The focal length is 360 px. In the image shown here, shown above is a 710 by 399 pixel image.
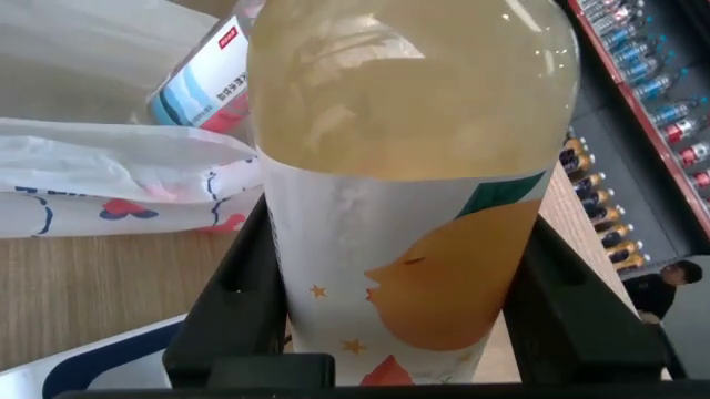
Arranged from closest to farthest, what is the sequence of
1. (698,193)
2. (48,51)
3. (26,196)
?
(26,196), (48,51), (698,193)

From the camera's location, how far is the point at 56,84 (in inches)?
10.05

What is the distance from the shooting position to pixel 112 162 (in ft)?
0.647

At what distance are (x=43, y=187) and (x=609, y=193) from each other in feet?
5.641

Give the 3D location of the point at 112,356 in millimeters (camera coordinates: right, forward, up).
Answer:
(-140, 207, -93)

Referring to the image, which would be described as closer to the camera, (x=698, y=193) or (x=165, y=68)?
(x=165, y=68)

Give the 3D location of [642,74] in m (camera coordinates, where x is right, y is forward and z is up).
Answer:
(1.121, 1.383, 0.470)

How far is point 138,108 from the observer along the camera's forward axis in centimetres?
29.1

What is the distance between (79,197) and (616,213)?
5.633ft

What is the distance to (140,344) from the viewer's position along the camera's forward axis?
0.721 feet

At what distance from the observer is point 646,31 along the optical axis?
138.6 centimetres

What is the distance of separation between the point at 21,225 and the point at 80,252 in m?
0.038

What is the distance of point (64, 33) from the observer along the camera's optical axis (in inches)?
9.68

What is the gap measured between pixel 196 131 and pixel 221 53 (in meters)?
0.058

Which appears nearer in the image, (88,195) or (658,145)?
(88,195)

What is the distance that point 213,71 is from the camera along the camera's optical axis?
0.755 feet

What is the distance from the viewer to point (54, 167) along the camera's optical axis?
0.579ft

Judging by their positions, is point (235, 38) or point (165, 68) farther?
point (165, 68)

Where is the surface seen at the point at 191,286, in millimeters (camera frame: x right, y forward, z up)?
(-119, 263, -66)

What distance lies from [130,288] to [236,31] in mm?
180

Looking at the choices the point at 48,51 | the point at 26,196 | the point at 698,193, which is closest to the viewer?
the point at 26,196

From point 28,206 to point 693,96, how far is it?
1841mm

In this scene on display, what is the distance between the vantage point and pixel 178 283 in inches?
10.16
